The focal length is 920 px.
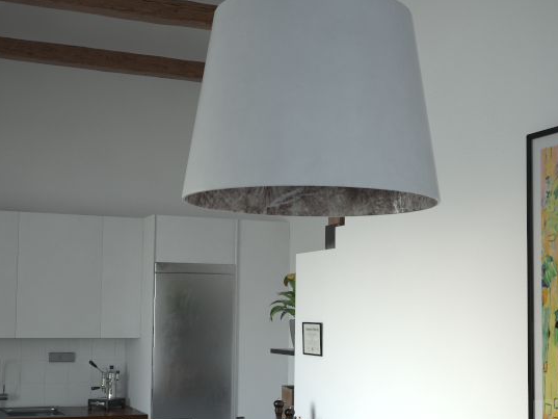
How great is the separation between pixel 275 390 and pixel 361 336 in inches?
103

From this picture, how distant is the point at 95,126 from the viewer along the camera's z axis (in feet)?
24.4

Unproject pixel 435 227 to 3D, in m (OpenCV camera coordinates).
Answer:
(0.67, 0.08, 3.93)

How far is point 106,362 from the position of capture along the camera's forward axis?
7.29 meters

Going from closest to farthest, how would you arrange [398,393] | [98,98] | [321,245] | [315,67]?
[315,67] < [398,393] < [321,245] < [98,98]

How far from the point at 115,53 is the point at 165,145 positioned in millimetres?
892

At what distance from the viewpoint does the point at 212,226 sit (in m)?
6.93

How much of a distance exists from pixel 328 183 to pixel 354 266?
8.24 ft

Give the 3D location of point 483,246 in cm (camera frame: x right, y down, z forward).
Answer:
(80, 15, 358)

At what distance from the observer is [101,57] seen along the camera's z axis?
707 centimetres

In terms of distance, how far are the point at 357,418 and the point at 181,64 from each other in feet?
12.2

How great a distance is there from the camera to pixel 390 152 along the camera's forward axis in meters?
2.23

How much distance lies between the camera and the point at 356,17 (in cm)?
229

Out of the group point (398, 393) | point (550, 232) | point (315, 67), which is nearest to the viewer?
point (315, 67)

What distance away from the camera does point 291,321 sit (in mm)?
5610

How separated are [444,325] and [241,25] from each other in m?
1.92

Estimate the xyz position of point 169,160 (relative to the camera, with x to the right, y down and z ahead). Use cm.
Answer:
(-89, -40, 765)

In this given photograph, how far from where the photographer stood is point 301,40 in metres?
2.26

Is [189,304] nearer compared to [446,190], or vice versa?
[446,190]

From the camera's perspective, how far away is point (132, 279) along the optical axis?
6968 mm

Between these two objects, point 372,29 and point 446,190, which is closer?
point 372,29

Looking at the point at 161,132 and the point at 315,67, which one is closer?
the point at 315,67

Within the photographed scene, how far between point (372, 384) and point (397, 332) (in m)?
0.35
